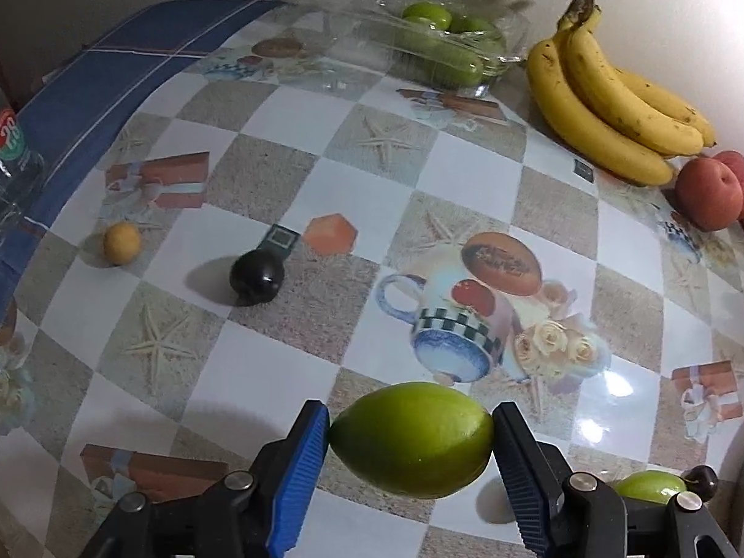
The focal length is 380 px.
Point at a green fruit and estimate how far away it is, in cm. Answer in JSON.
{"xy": [418, 438], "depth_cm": 10.5}
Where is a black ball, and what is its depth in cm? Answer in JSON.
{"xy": [254, 277], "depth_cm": 17.4}
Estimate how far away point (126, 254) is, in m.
0.174
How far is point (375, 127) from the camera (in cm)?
24.8
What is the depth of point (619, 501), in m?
0.065
